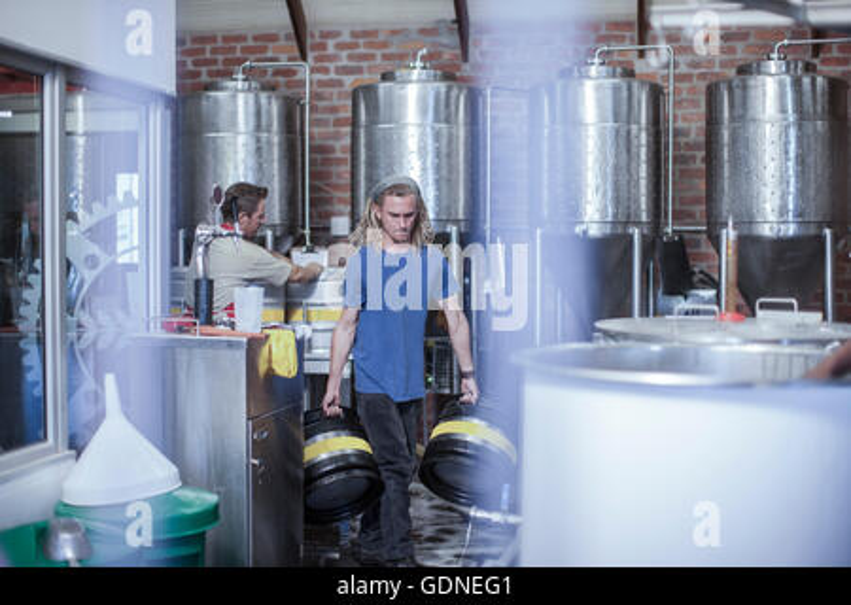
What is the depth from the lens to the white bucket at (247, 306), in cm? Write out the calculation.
Edges: (249, 285), (248, 332)
Physical size parallel to the image plane ≈ 14.4 cm
Apparent size = √((249 - 248)² + (332 - 285)²) = 47 px
Focal length ≈ 1120 px
Distance from the camera = focal length × physical size / apparent size = 1120 × 14.4 / 47 = 343.1 cm
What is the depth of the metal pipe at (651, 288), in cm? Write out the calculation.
Edges: (651, 259), (651, 317)
Physical size parallel to the image plane ≈ 26.3 cm
Apparent size = 317 - 259 = 58 px
Distance from the camera = focal length × physical size / apparent size = 1120 × 26.3 / 58 = 507.9 cm
